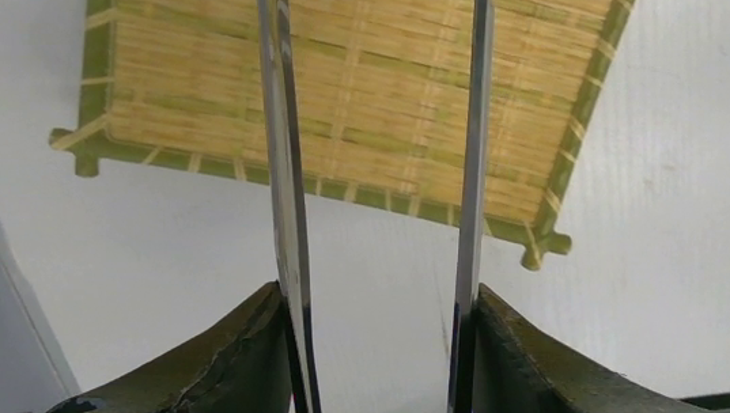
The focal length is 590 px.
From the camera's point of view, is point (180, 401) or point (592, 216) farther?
point (592, 216)

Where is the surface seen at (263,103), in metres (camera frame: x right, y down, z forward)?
(-0.043, -0.043, 0.254)

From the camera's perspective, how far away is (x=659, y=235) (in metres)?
0.28

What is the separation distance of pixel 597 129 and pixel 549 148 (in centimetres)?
2.9

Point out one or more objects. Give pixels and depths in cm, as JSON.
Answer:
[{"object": "yellow woven mat", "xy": [386, 29], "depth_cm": 24.3}]

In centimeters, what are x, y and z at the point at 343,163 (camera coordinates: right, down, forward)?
(-0.9, -1.9, 26.3)

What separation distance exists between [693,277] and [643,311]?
3.0 cm

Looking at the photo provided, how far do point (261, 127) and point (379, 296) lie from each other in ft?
0.35

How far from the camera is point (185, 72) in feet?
0.81

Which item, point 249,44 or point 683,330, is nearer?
point 249,44

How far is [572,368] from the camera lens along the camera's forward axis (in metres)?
0.09

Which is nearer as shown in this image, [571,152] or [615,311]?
[571,152]

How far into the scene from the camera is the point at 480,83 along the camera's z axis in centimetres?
24.4

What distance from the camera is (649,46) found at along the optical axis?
0.25 m

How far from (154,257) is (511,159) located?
0.589 feet

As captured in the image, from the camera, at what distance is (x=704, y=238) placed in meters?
0.28

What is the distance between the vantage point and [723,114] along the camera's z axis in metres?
0.26

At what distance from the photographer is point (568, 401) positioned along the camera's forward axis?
7.3 cm
